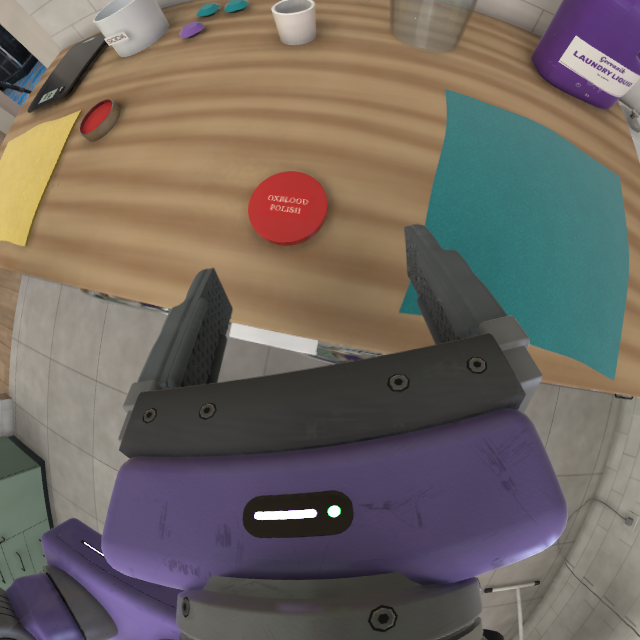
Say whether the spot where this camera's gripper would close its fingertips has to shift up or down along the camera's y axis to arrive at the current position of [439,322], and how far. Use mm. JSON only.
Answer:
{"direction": "down", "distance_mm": 26}

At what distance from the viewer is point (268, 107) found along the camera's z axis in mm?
288

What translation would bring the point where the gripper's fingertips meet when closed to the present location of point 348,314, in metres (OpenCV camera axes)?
(0.028, 0.021, 0.111)

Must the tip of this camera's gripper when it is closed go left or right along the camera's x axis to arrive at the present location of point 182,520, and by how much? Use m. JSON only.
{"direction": "left", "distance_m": 0.022}

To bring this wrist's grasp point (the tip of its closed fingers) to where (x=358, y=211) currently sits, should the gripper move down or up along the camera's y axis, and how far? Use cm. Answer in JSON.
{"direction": "up", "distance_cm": 7.4}

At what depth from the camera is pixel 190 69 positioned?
0.31 metres

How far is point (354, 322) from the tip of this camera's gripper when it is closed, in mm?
118

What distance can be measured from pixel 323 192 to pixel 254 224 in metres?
0.07

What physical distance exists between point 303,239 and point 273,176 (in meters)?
0.07

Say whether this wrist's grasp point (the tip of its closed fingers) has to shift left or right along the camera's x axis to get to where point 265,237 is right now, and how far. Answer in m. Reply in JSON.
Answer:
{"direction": "left", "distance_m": 0.044}

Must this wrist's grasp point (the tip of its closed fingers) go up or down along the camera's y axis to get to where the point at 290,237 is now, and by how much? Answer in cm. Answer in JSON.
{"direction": "up", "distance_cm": 4.7}

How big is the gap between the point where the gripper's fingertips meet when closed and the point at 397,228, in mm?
148

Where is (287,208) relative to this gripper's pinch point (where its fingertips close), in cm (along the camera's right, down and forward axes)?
(-2.5, -7.5, 11.2)

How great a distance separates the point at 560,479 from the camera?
1022 millimetres

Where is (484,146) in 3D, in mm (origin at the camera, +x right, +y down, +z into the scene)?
(180, -190, 265)

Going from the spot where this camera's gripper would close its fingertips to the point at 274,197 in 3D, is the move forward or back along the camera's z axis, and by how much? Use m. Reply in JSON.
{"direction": "forward", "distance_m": 0.114}

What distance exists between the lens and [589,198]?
25.1cm

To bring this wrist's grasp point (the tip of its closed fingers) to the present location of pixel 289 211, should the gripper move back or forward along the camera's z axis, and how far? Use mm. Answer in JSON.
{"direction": "forward", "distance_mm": 112}

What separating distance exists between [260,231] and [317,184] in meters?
0.07

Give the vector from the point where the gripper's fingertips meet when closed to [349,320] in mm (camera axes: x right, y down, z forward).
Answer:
(29, 26, 111)
